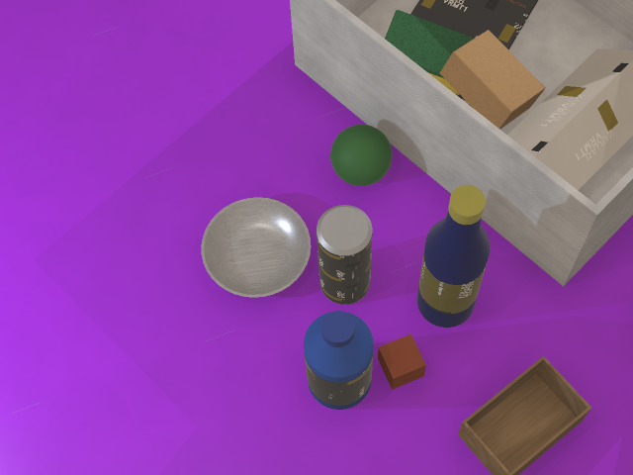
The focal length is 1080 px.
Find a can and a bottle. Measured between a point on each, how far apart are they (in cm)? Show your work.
Can: pixel (344, 253), depth: about 100.8 cm
Bottle: pixel (338, 359), depth: about 97.3 cm
Gap across the image: about 9.5 cm
Depth gap = 100.8 - 97.3 = 3.5 cm
Straight-line distance = sqrt(gap across the image^2 + depth gap^2) = sqrt(9.5^2 + 3.5^2) = 10.1 cm
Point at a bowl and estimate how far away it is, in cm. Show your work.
Location: (255, 247)
Edges: (202, 247), (310, 247)
Size in the image = 310 - 202 = 108 px
True size: about 11.4 cm
Depth = focal length * true size / size in the image = 1080 * 11.4 / 108 = 114.0 cm
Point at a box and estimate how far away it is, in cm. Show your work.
Location: (492, 79)
Edges: (460, 48), (523, 111)
Size in the image = sqrt((523 - 460)^2 + (111 - 48)^2) = 89 px
True size: about 9.6 cm
Depth = focal length * true size / size in the image = 1080 * 9.6 / 89 = 116.5 cm
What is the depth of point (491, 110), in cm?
114.9
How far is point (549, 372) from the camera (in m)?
1.054
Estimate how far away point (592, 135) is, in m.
1.120
